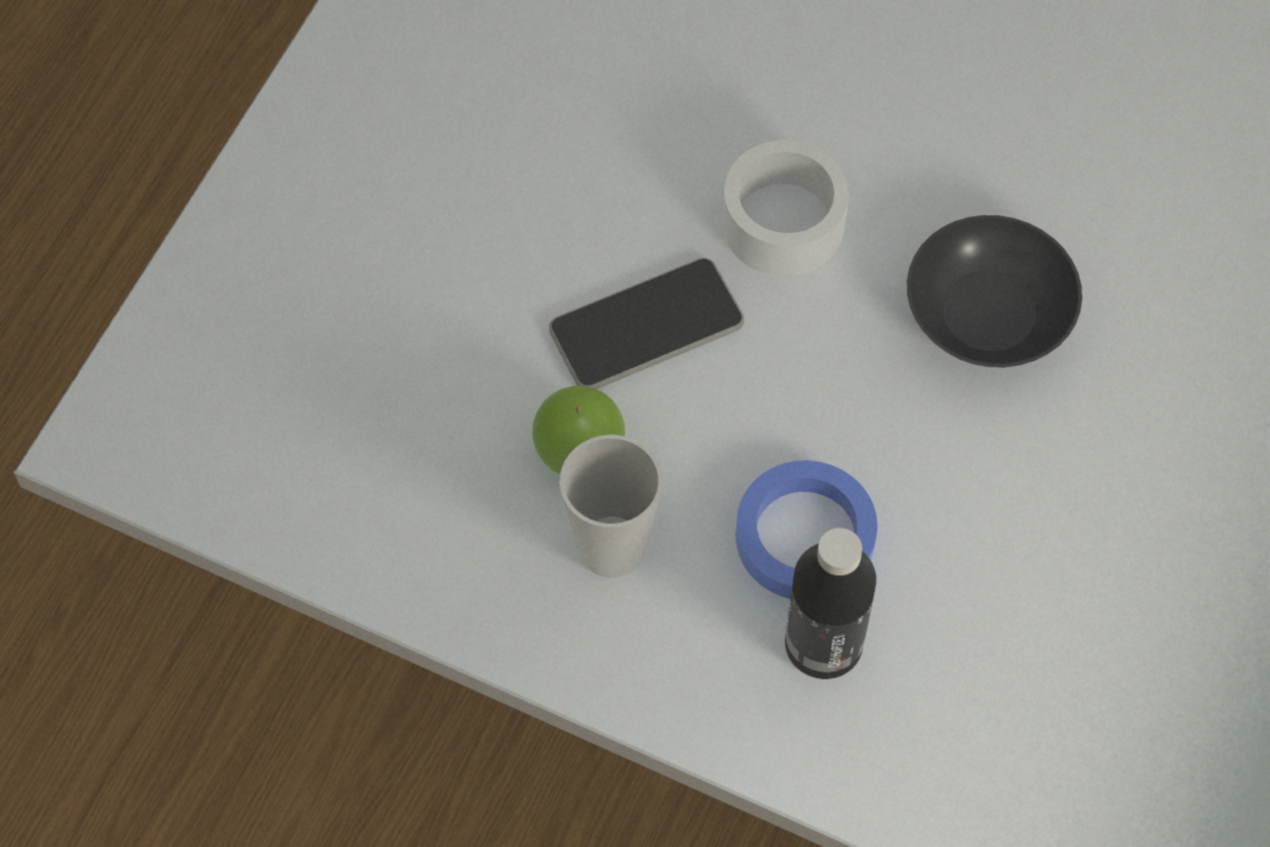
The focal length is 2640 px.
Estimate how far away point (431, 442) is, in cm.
205.0
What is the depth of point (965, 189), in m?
2.155
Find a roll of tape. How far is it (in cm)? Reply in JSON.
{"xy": [787, 484], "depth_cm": 201.3}
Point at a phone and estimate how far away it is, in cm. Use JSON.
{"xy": [646, 323], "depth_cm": 208.9}
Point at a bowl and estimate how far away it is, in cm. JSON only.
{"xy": [994, 291], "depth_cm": 210.8}
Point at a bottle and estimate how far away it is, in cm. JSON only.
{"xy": [829, 606], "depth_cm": 184.9}
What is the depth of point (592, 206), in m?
2.147
